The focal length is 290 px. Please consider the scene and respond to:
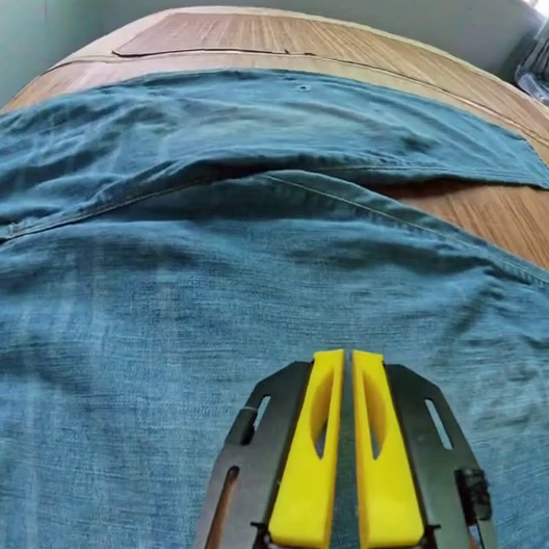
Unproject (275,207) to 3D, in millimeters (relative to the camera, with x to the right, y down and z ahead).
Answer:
(-1, -47, 212)

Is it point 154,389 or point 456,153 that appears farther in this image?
point 456,153

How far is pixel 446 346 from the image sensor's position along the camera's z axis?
0.540 feet

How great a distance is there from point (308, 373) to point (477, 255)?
0.202 meters

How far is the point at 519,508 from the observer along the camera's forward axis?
9.7 centimetres

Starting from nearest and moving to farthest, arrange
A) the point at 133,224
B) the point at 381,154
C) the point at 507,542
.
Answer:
the point at 507,542
the point at 133,224
the point at 381,154

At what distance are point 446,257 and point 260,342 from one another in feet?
0.523

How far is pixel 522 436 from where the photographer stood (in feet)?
0.418

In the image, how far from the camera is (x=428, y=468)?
0.187ft

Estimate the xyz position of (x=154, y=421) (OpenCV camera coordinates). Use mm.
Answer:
(-62, 66, 127)

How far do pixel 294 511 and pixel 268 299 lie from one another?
128mm

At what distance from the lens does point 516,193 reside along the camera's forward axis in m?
0.320

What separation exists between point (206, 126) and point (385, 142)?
185 mm

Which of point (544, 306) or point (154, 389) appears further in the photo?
point (544, 306)

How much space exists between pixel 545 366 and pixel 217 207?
0.281 m

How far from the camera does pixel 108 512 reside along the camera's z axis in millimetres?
99

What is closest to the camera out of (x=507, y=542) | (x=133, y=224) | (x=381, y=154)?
(x=507, y=542)

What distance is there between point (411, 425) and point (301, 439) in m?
0.034

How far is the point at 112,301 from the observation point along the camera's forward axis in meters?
0.167

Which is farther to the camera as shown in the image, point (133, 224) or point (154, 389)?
point (133, 224)

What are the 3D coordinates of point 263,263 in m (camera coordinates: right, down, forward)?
(-0.007, -0.007, 0.191)

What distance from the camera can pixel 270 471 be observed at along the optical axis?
6.5cm

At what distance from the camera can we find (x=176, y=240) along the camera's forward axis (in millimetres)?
193
